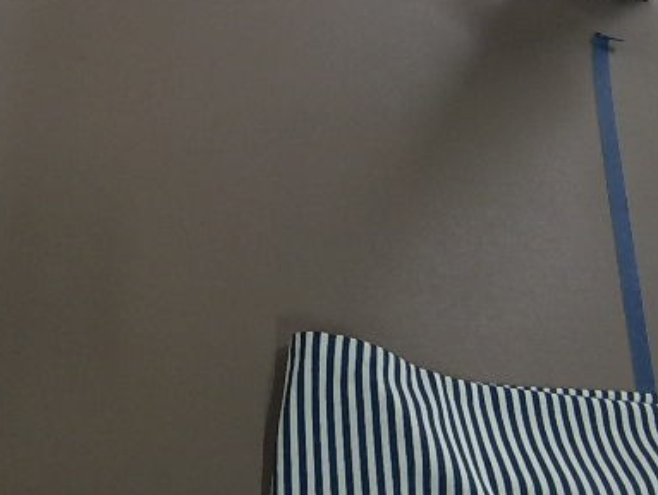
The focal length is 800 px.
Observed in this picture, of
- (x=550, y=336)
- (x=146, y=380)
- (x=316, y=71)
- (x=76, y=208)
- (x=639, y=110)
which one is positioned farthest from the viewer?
(x=639, y=110)

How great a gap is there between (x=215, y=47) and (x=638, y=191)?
0.229 meters

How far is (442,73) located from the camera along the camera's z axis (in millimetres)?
429

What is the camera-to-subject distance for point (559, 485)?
348 mm

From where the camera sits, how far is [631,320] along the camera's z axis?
395 mm

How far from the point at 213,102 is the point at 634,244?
0.723 ft

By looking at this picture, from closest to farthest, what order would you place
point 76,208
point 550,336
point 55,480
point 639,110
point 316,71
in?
point 55,480 < point 76,208 < point 550,336 < point 316,71 < point 639,110

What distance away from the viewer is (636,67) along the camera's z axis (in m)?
0.458

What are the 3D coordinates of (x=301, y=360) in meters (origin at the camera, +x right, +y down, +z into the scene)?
(-0.012, 0.049, 0.351)

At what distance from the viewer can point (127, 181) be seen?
1.203ft

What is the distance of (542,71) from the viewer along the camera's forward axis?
1.453ft

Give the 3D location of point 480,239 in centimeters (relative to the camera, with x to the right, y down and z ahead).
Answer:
(7.2, -0.4, 39.5)

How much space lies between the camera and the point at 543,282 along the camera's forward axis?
0.393 m

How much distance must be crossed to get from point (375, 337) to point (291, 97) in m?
0.129

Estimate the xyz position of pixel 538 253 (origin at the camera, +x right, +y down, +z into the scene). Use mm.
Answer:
(101, 3, 398)

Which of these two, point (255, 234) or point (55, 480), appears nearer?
point (55, 480)

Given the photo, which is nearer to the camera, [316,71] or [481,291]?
[481,291]

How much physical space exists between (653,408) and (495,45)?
201 mm

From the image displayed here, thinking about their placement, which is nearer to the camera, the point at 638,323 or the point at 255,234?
the point at 255,234

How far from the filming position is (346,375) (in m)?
0.351

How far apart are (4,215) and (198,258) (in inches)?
3.52

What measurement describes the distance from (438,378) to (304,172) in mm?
115

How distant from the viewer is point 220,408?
337mm
